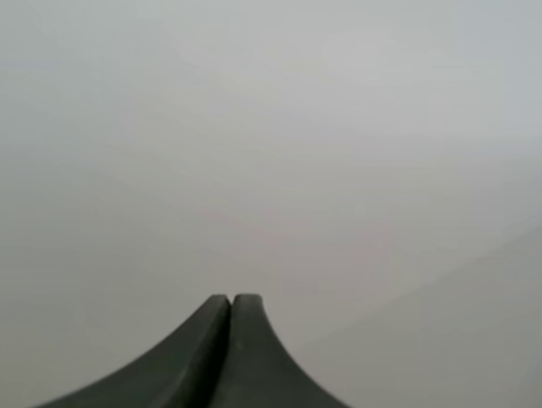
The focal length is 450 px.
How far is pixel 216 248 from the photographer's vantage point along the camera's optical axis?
1.408 feet

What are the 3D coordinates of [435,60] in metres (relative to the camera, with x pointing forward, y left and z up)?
(0.413, -0.156, 0.136)

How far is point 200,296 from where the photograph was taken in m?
0.435

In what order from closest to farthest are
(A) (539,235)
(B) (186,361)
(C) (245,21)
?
1. (B) (186,361)
2. (C) (245,21)
3. (A) (539,235)

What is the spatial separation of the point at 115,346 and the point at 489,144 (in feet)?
1.354

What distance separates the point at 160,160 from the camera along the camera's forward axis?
417 mm

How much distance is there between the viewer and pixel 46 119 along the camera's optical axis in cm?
40.9

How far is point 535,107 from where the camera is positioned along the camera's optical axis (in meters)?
0.420

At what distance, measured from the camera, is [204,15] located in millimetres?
401

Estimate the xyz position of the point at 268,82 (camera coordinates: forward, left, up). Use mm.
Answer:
(410, 2, 113)

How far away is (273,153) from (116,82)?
15.7 centimetres

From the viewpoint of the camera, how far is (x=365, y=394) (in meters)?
0.452

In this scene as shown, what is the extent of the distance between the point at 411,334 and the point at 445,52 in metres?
0.277

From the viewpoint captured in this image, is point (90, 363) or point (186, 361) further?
point (90, 363)

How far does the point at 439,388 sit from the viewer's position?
45.2cm

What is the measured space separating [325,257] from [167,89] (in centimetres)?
21.6

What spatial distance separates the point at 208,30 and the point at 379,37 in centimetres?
15.8

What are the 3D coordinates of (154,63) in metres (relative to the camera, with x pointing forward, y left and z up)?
(0.405, 0.106, 0.128)

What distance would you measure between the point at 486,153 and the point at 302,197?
0.604ft

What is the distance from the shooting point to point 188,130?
41.4 cm

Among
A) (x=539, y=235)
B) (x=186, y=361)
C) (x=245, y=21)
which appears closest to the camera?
(x=186, y=361)

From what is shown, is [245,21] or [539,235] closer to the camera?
[245,21]

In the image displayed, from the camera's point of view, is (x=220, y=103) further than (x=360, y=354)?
No
